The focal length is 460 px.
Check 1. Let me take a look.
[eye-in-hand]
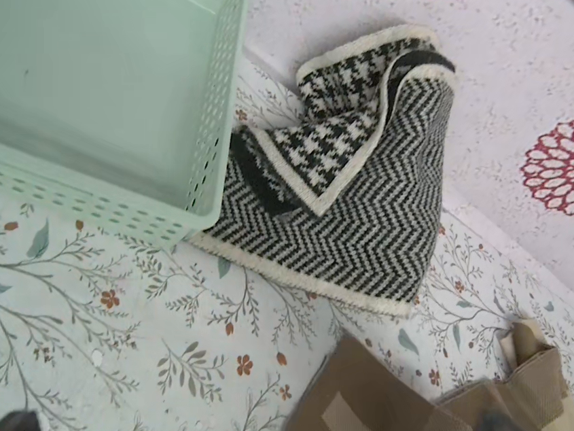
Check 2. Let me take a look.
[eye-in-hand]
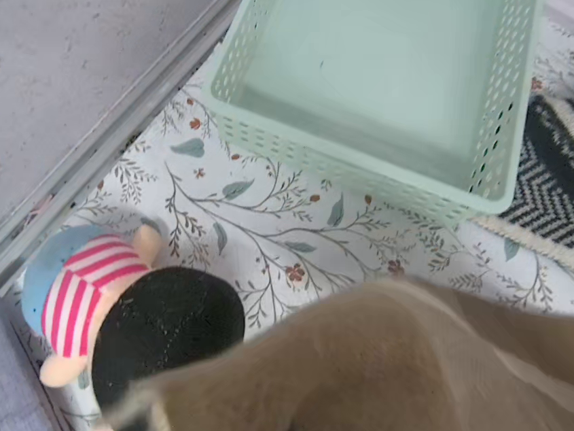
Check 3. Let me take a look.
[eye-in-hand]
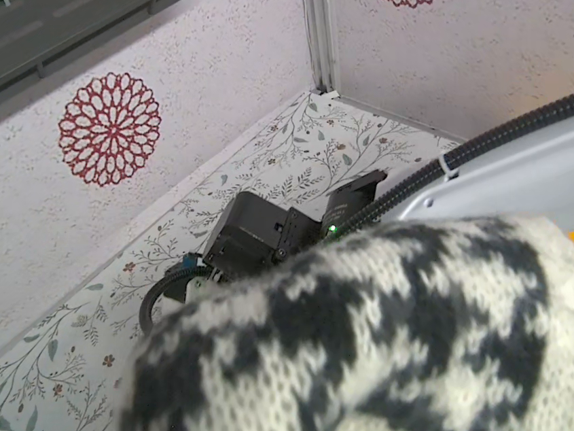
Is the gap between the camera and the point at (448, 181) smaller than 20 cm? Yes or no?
no
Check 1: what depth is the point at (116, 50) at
45 cm
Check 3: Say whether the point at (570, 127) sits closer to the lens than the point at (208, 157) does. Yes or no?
yes
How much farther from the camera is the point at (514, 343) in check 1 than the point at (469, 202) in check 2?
25 cm
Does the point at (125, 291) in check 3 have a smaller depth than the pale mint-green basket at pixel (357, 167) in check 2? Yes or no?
no
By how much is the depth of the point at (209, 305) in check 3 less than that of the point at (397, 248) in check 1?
38 cm
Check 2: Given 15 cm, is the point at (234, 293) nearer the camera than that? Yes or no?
no
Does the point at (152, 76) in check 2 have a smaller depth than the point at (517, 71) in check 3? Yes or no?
yes
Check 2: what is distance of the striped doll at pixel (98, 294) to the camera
32 cm
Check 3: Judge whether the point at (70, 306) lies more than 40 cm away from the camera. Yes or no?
yes
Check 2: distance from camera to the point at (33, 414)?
33 cm
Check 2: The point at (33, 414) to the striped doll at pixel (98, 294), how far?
10 cm
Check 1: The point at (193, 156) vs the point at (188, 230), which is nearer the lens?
the point at (188, 230)
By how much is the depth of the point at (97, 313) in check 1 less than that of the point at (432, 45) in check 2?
13 cm
